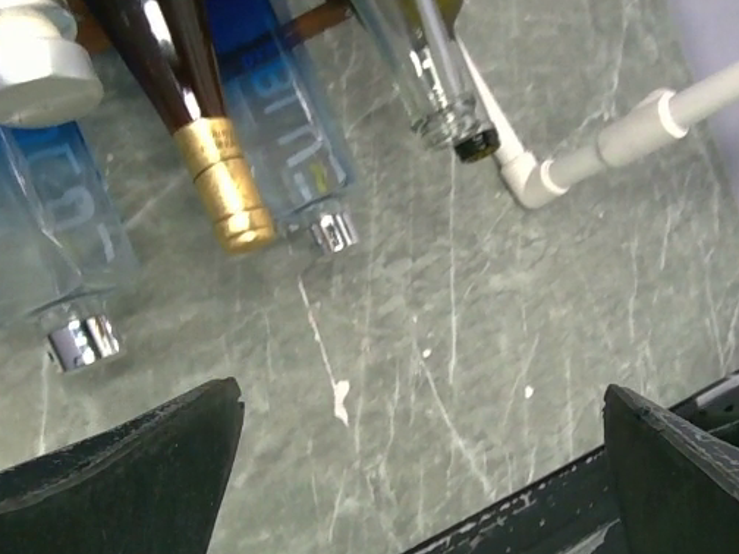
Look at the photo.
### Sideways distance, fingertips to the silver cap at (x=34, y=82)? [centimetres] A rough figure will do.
left 11

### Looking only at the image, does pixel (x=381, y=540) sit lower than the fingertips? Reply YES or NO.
YES

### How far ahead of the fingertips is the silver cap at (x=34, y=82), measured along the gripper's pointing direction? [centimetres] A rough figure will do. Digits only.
8

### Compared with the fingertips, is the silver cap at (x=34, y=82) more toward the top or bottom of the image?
top

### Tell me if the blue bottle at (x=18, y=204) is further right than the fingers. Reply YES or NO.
NO

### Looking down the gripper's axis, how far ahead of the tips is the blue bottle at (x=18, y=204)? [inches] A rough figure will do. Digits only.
6

